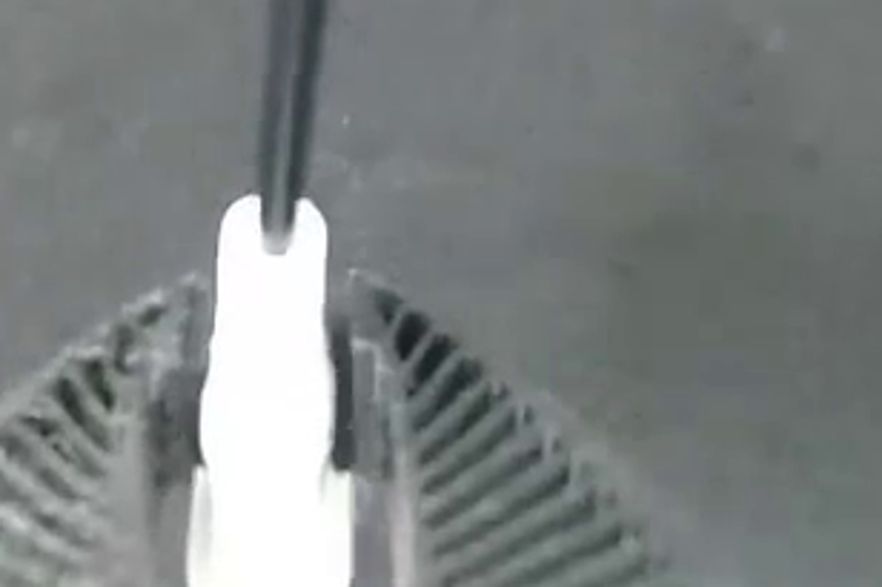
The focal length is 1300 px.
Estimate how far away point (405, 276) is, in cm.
21.4
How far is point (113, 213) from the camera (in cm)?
21.6
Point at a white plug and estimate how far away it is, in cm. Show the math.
Location: (273, 502)
Endpoints: (199, 413), (333, 413)
Apparent size = 333 - 199 = 134 px
Physical size ≈ 1.2 cm
Depth = focal length * physical size / apparent size = 1300 * 1.2 / 134 = 11.6 cm
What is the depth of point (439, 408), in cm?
11.0
